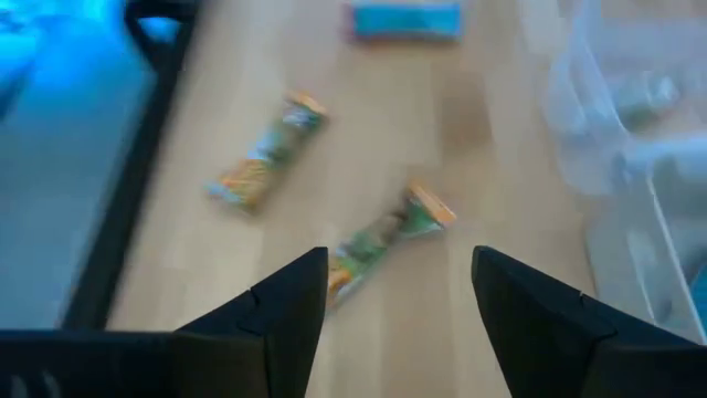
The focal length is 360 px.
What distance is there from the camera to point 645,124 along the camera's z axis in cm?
30.7

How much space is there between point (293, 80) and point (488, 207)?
0.21 meters

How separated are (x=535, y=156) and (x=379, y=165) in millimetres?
134

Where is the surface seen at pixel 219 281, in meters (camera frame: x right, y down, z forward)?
(-0.101, 0.058, 0.261)

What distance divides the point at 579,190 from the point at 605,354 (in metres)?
0.28

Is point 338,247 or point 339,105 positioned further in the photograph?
point 339,105

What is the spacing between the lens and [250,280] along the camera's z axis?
0.26 meters

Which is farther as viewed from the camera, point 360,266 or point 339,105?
point 339,105

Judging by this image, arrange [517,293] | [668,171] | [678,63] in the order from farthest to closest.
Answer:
[678,63]
[668,171]
[517,293]

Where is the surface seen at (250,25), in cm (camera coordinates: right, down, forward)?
(-11.4, -18.8, 37.9)

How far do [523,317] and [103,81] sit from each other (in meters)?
0.46

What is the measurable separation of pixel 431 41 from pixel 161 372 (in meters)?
0.39

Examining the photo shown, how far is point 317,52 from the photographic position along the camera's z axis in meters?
0.36

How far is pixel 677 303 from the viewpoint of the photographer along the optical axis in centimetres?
18.4

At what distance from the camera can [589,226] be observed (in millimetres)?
277

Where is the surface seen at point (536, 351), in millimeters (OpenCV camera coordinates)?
(37, 31, 73)

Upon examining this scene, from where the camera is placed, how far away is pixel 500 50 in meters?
0.36

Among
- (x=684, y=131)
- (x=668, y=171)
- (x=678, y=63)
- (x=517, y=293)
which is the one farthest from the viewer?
(x=678, y=63)

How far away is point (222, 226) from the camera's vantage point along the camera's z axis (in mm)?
280

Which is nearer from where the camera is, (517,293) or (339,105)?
(517,293)

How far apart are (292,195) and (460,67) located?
20.8cm

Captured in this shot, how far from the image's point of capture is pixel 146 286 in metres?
0.26

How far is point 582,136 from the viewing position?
1.031ft
